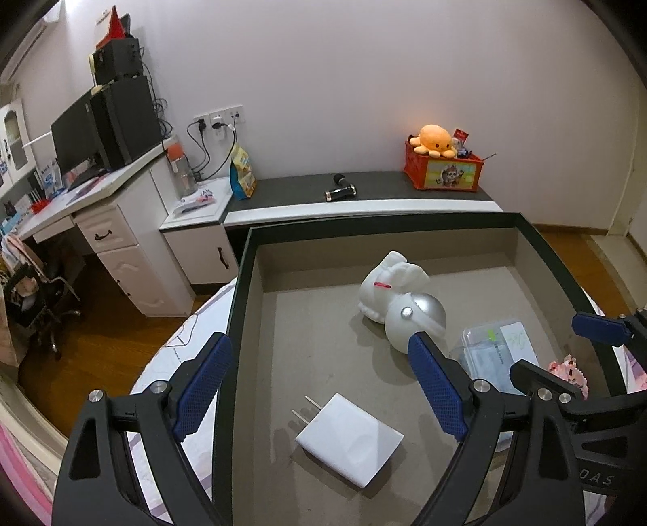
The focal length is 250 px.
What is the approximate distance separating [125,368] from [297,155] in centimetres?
133.7

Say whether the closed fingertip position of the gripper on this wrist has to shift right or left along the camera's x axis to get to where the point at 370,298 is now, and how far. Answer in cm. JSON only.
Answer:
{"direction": "right", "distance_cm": 3.8}

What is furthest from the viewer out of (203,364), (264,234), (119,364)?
(119,364)

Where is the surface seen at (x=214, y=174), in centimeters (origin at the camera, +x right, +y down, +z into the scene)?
(-51.4, -45.7, 111.2)

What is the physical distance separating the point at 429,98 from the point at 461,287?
1093mm

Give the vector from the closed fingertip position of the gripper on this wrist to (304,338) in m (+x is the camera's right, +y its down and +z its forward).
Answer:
(-0.010, 0.020, 0.056)

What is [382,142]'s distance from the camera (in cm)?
103.6

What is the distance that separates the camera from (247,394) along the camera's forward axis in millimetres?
135

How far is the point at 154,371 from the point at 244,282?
121 millimetres

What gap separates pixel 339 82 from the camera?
842mm

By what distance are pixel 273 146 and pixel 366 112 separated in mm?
454

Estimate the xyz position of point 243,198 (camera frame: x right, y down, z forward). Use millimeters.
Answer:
(-318, -294, 1013)

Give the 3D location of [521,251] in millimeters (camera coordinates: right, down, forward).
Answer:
(218, -16, 200)

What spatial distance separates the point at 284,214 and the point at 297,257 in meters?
0.714

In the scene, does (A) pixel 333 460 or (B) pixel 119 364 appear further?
(B) pixel 119 364

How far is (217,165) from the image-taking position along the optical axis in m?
1.080

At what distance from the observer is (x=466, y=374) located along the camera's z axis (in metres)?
0.072

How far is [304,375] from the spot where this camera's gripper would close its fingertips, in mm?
54

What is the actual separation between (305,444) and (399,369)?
0.085 m

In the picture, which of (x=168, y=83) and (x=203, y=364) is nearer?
(x=203, y=364)

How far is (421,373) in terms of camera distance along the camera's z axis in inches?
3.68

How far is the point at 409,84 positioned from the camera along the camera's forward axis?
828 millimetres

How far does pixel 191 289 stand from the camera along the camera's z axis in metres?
1.141

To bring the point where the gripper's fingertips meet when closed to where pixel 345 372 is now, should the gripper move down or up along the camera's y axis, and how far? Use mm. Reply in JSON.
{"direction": "down", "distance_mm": 39}

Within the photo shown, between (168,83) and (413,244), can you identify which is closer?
(413,244)

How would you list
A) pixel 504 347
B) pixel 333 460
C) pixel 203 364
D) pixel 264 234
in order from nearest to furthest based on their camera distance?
pixel 203 364 < pixel 333 460 < pixel 504 347 < pixel 264 234

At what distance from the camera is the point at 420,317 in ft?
0.470
